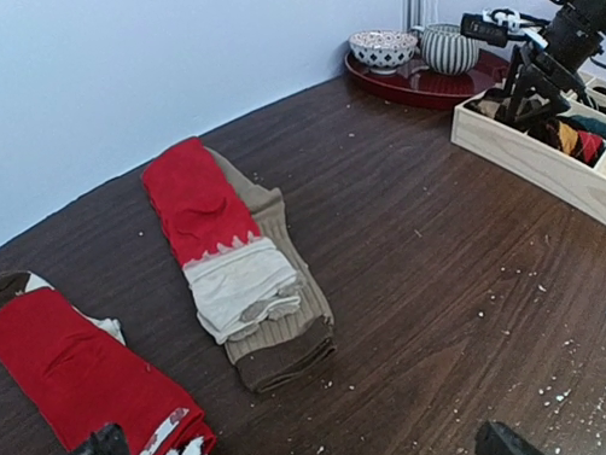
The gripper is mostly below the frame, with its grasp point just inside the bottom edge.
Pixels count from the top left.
Query: Tell me the distance from the viewpoint to the argyle sock located at [83, 379].
1) 6 inches 2) 3 inches 3) 10 inches 4) 18 inches
Result: 3
Query: which way to nudge the arm for the argyle sock located at [83, 379], left or right
1) left 2) right
Result: 1
